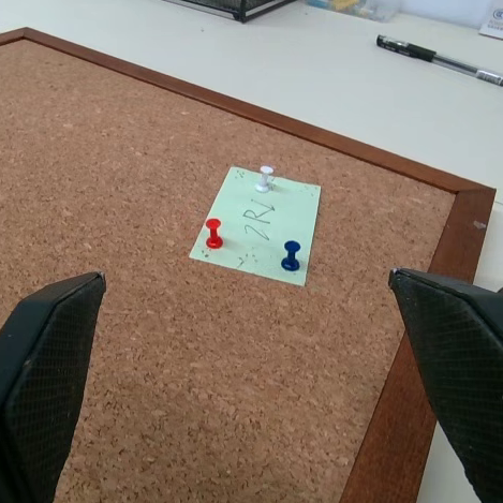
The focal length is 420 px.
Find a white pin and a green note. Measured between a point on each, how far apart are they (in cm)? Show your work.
White pin: pixel (264, 182), depth ≈ 22.0 cm
Green note: pixel (256, 226), depth ≈ 19.9 cm
Gap across the image ≈ 2.5 cm
Depth gap = 22.0 − 19.9 = 2.1 cm
Straight-line distance = √(gap across the image² + depth gap²) = √(2.5² + 2.1²) = 3.3 cm
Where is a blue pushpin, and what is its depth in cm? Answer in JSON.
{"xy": [292, 255], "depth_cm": 17.7}
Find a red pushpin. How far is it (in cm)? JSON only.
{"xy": [213, 233], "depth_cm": 18.4}
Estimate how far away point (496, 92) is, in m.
0.373
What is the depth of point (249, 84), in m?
0.344
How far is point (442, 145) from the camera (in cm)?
29.2
